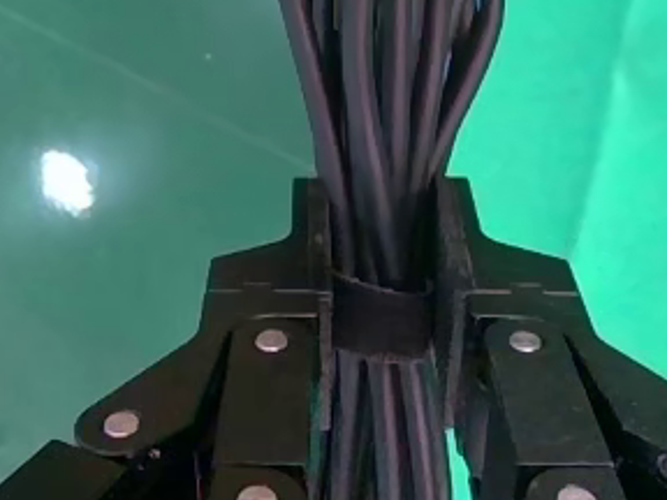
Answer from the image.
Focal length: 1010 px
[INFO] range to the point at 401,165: 152 mm.
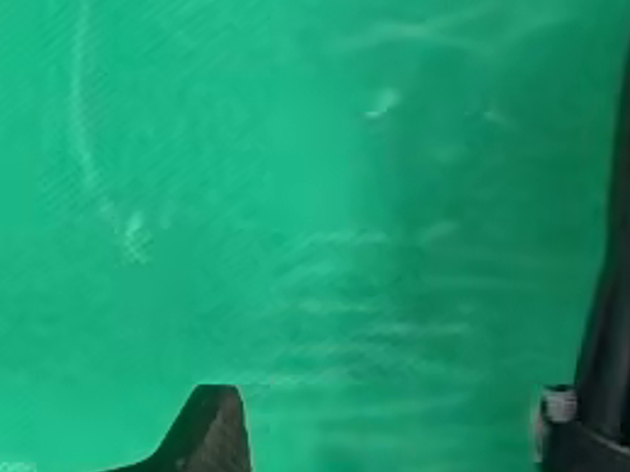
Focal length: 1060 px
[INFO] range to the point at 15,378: 204 mm.
